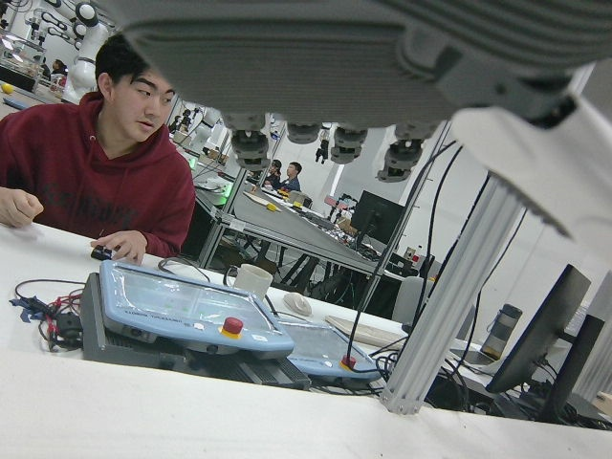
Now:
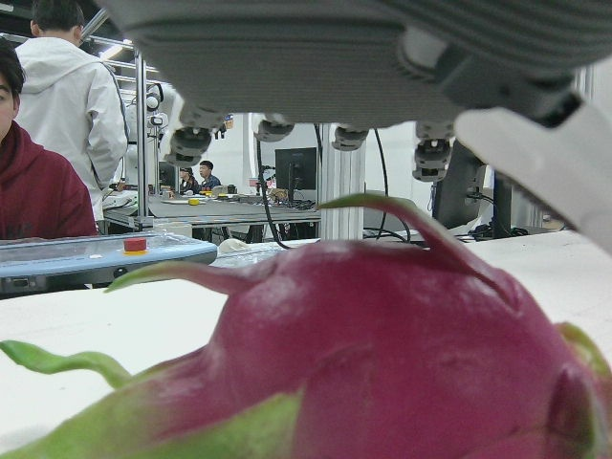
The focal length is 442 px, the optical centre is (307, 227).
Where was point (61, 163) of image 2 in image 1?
[184, 167]
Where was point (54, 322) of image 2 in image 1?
[164, 427]
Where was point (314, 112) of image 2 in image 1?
on the gripper
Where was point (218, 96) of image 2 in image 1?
on the gripper
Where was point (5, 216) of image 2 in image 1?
[123, 197]
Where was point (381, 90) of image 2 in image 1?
on the gripper
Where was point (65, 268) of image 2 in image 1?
[173, 333]
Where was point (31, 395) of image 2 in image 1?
out of view
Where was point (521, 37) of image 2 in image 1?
on the gripper
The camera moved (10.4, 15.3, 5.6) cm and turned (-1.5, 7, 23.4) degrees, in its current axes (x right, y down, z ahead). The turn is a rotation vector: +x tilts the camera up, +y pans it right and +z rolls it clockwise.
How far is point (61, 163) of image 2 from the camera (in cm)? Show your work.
Same point in image 1: (184, 167)
Lens distortion: small
With the camera's turn undone = (184, 167) rotated by (1.5, -7, -23.4) degrees = (107, 220)
Disparity in y = 220 - 163 = 57 px
Pixels from centre = 220 - 227 = -7 px
Depth = (focal length · move down - pixels from centre · move ahead) / disparity = (442 · 15.3 - (-7) · 5.6) / 57 = (6762.6 - (-39.2)) / 57 = 6801.8 / 57 = 119.3 cm
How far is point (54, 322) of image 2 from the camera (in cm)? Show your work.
Same point in image 1: (164, 427)
Lens distortion: small
With the camera's turn undone = (164, 427) rotated by (1.5, -7, -23.4) degrees = (199, 472)
Disparity in y = 472 - 322 = 150 px
Pixels from centre = 472 - 227 = 245 px
Depth = (focal length · move down - pixels from centre · move ahead) / disparity = (442 · 15.3 - 245 · 5.6) / 150 = (6762.6 - 1372) / 150 = 5390.6 / 150 = 35.9 cm
